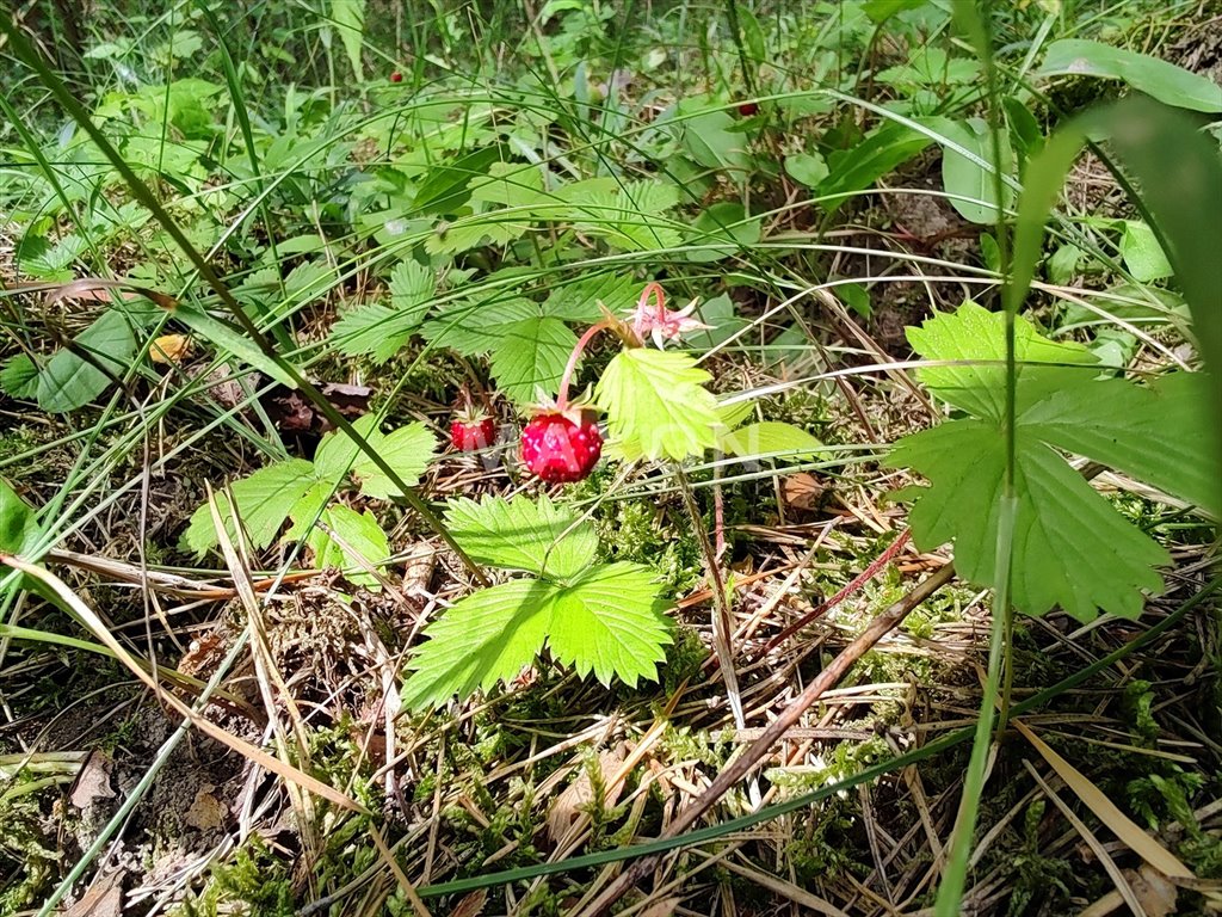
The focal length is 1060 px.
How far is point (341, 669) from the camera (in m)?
0.184
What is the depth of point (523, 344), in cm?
20.6
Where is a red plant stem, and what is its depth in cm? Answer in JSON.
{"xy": [838, 595], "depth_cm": 16.9}
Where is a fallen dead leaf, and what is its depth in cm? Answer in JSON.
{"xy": [581, 795], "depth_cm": 15.7}
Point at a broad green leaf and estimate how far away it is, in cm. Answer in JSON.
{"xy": [1044, 523], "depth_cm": 13.8}
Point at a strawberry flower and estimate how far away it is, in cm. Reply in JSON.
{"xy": [661, 317], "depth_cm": 15.4}
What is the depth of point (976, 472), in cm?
14.1
